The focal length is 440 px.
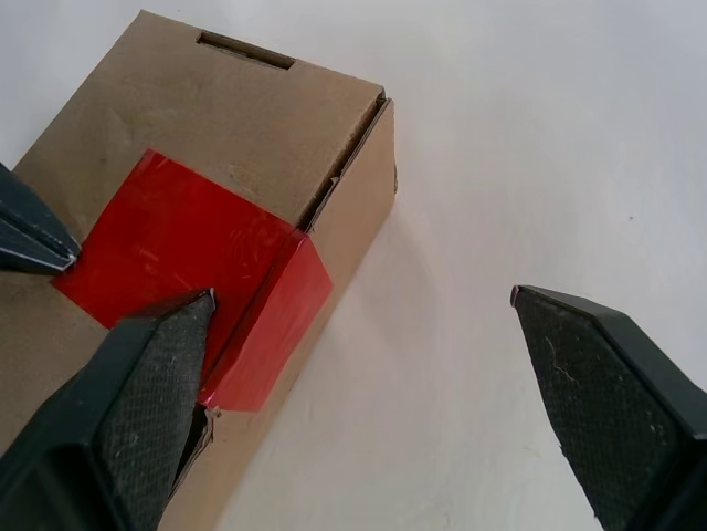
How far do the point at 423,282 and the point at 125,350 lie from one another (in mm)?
106

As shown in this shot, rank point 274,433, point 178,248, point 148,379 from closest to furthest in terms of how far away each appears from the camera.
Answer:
point 148,379
point 178,248
point 274,433

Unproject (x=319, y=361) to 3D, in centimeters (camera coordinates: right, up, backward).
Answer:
(-0.9, -3.3, -15.2)

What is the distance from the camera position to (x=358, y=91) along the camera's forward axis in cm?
11.8

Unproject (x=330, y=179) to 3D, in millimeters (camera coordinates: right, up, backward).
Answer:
(-4, 22, -112)

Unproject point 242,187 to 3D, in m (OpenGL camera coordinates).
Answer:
(-0.027, 0.020, -0.112)

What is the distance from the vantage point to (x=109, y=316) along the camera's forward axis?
10.8 centimetres

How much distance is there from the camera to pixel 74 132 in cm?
12.8

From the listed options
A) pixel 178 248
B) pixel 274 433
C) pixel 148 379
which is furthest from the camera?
pixel 274 433

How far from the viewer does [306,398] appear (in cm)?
14.8

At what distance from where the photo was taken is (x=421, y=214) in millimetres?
163

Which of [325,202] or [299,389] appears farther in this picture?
[299,389]

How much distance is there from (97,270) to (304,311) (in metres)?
0.055

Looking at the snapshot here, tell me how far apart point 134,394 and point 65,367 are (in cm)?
5.8

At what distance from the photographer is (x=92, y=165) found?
12.3 cm

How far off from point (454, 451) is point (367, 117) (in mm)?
102

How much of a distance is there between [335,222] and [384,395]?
0.061m

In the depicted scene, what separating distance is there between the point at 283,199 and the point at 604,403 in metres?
0.080

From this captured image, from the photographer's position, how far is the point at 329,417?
145mm

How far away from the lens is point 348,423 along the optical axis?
14.3 centimetres

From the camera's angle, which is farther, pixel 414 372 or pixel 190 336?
pixel 414 372

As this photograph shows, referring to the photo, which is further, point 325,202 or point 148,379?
point 325,202

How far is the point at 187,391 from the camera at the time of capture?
0.275 ft
